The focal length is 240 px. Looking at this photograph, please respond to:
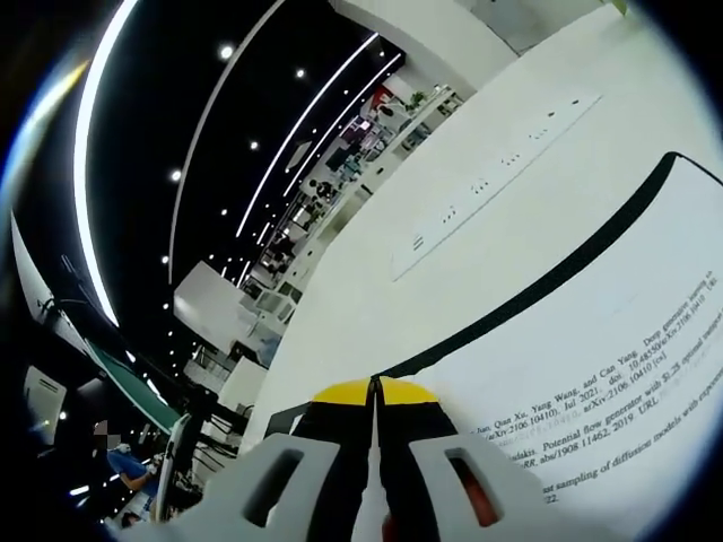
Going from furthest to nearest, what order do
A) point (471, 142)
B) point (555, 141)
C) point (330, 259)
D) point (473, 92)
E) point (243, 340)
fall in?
point (243, 340), point (473, 92), point (330, 259), point (471, 142), point (555, 141)

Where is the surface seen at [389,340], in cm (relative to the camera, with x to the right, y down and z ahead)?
(1.4, 4.9, 17.8)

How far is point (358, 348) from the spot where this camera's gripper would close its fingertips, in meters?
0.086

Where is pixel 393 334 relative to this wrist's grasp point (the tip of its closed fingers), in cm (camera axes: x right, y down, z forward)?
(1.4, -1.8, 5.2)

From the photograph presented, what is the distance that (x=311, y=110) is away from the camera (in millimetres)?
3952

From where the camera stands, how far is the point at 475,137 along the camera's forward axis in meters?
0.292

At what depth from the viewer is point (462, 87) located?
5.757 feet

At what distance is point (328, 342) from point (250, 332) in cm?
403.4

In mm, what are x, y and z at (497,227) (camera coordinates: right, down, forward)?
(87, -34, 146)

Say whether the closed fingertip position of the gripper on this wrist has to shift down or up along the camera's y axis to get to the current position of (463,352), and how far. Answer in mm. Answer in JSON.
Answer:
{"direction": "up", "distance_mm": 27}

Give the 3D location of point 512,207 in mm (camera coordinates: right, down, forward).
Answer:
(100, -49, 142)

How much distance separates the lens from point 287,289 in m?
3.052

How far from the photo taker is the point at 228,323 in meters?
3.695

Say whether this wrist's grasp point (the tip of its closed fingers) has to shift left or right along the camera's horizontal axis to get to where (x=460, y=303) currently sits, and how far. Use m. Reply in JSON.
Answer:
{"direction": "right", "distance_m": 0.050}

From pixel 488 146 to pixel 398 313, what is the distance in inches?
8.94

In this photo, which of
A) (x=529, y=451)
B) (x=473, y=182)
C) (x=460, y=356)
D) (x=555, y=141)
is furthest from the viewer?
(x=473, y=182)

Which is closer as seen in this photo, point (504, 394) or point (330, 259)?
point (504, 394)

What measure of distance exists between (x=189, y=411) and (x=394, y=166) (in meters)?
2.081

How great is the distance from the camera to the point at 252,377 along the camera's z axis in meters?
1.590

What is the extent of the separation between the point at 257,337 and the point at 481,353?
4244 millimetres

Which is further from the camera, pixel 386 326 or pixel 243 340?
pixel 243 340

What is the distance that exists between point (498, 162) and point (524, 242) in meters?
0.127

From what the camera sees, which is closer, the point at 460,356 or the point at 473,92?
the point at 460,356

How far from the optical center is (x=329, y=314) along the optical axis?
355 millimetres

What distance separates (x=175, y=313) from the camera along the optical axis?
11.766 feet

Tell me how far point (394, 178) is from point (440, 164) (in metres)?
0.306

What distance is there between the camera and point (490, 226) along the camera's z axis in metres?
0.153
